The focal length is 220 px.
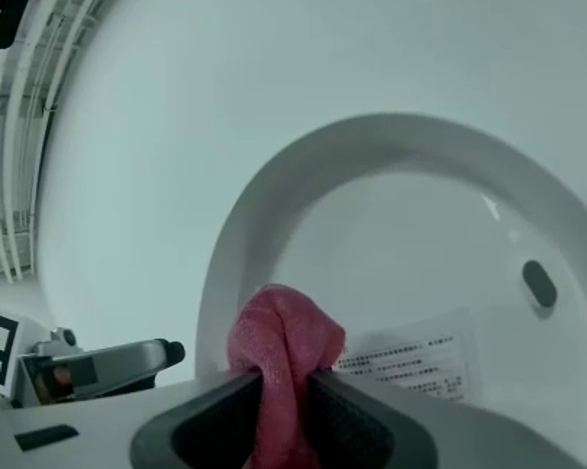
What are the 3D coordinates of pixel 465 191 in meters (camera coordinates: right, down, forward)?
(0.137, -0.038, 0.151)

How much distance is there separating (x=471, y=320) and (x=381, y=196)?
12.5 centimetres

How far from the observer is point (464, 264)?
146 millimetres

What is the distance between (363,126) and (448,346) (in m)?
0.18

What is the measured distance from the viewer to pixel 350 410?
64mm

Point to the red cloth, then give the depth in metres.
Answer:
[281,335], 0.105 metres

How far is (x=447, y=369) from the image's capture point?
0.449 feet

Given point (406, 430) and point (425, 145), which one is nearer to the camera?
point (406, 430)

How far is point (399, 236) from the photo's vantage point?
0.565 ft

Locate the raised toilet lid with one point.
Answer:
(497, 210)

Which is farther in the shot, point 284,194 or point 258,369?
point 284,194

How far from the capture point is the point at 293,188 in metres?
0.21

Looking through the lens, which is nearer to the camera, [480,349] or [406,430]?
[406,430]

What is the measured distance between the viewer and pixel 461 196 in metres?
0.15

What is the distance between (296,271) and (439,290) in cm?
12.7

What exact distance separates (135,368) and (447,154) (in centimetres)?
27.5

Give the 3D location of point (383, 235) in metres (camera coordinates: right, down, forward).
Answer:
(0.075, 0.000, 0.178)

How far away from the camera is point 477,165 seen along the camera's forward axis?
0.14m

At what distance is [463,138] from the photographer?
0.412 feet
